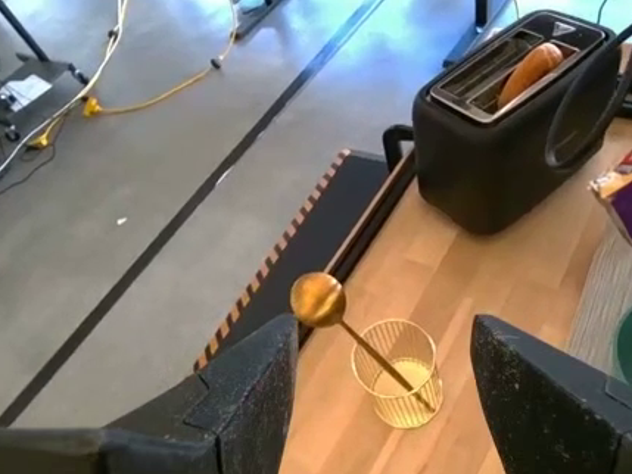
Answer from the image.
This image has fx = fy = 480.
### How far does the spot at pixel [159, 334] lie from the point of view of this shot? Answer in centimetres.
175.5 cm

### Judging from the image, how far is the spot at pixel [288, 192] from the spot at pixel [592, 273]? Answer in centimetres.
158.7 cm

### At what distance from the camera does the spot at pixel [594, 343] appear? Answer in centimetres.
50.0 cm

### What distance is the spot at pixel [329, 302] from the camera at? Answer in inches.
17.6 in

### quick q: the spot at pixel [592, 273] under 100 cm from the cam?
Yes

